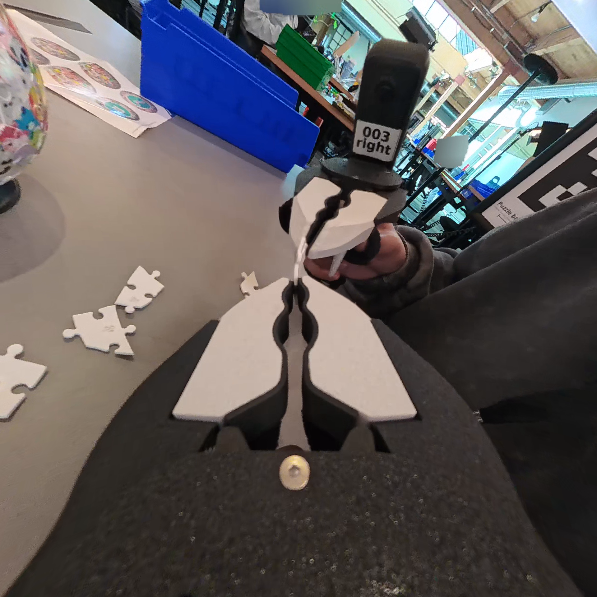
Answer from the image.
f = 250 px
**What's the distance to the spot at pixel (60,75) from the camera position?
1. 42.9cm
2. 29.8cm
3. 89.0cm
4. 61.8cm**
2. 29.8cm

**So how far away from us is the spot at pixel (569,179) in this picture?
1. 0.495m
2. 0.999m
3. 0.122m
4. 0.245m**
1. 0.495m

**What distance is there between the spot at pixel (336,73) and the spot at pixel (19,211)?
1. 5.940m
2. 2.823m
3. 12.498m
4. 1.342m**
2. 2.823m

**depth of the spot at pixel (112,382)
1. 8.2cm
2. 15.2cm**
2. 15.2cm

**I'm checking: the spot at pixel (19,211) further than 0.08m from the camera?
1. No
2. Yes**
2. Yes

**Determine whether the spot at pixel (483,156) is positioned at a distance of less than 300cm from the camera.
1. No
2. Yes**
1. No

